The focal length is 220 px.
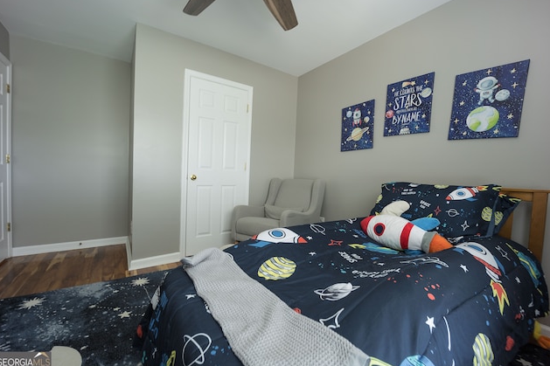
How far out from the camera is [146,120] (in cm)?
236

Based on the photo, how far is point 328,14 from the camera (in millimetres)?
2070

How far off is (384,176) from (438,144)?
554 mm

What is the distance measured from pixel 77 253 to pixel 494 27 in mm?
4622

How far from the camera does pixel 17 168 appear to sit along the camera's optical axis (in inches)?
101

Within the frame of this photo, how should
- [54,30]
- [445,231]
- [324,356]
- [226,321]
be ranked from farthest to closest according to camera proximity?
[54,30] → [445,231] → [226,321] → [324,356]

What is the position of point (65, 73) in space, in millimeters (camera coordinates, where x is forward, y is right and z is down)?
(2759, -2581, -1343)

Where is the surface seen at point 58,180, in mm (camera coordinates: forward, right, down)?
(2776, -2688, -32)

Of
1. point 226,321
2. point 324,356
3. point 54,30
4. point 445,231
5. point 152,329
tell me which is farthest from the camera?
point 54,30

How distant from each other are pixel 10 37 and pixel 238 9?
263cm

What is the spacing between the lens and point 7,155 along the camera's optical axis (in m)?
2.46

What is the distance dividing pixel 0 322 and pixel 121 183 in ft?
6.45

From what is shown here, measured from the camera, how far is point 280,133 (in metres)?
3.38

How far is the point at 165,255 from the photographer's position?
2.56 meters

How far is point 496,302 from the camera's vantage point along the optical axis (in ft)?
3.06

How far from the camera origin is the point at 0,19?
2.25 metres

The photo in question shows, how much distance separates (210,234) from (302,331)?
7.99 ft

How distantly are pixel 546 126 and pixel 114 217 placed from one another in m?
4.42

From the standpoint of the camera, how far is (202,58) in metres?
2.67

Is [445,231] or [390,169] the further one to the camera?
[390,169]

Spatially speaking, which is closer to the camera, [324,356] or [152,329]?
[324,356]

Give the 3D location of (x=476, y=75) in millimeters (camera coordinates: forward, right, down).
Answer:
(1689, 1524, -811)

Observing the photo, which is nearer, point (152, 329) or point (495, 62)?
point (152, 329)
